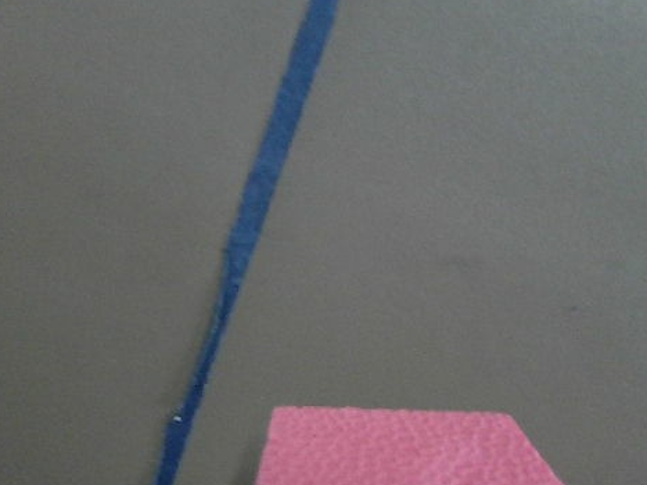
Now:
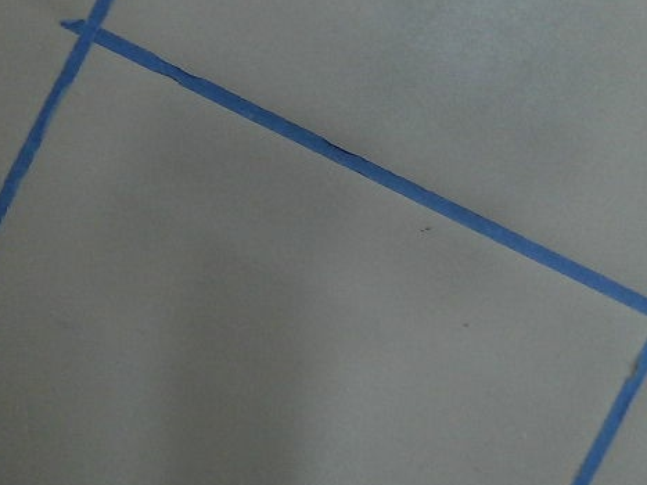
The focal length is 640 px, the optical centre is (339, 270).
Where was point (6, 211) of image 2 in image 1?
[317, 77]
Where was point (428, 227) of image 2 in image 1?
out of view
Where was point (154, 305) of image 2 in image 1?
[618, 222]
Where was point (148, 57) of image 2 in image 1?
out of view
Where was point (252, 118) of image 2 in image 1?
out of view
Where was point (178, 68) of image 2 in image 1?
out of view
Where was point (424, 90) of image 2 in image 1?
out of view
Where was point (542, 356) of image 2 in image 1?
out of view
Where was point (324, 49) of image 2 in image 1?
out of view
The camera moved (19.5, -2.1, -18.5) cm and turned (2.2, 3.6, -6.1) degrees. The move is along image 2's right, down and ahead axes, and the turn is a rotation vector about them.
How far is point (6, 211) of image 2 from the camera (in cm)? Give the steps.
In image 1: (317, 77)
Lens distortion: small
Corrected for the turn = (317, 77) rotated by (-2.2, -3.6, 6.1) degrees = (296, 100)
Disparity in x = 296 - 6 = 290 px
Pixels from centre = 296 - 339 = -43 px
Depth = (focal length × move right - pixels from centre × move ahead) / disparity = (640 × 19.5 - (-43) × (-18.5)) / 290 = (12480 - 795.5) / 290 = 11684.5 / 290 = 40.3 cm
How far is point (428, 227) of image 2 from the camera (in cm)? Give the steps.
In image 1: out of view, so can't triangulate
Estimated depth ≈ 39.8 cm
